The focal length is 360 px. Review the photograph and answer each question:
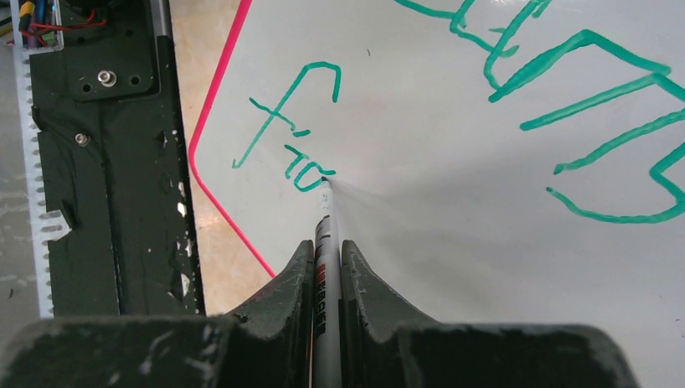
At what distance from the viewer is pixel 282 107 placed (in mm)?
190

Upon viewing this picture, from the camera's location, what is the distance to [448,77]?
0.437ft

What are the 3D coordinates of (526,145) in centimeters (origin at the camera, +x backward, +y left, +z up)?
(-12.7, -6.5, 1.7)

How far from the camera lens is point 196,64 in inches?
11.93

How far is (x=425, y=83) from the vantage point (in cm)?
13.9

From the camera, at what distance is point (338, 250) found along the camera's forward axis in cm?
13.3

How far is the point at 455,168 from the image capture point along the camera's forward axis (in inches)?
5.79

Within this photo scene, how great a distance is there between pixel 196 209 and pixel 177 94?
0.099m

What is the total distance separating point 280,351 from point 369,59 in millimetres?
131

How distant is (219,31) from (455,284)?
0.895 ft

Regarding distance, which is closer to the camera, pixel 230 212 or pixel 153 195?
pixel 230 212

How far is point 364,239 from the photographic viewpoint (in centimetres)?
19.4

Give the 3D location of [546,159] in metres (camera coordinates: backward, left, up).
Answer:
(-0.126, -0.071, 0.012)

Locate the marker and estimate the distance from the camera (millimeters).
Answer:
(325, 237), 140 millimeters

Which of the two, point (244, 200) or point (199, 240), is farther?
point (199, 240)

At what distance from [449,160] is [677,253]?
81 mm

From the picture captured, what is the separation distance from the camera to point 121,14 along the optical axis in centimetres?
29.5

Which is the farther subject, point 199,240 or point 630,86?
point 199,240
